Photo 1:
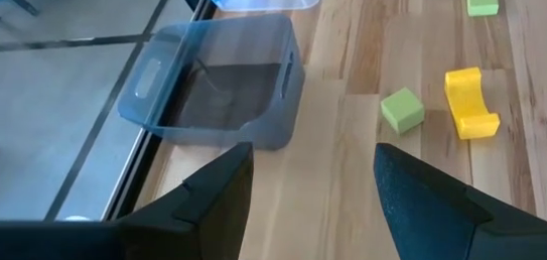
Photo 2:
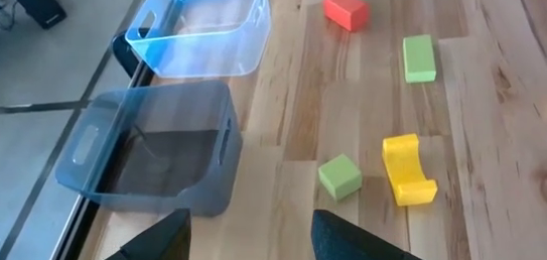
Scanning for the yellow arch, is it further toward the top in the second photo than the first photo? No
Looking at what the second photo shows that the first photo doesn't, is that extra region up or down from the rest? Up
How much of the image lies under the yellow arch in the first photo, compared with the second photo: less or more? More
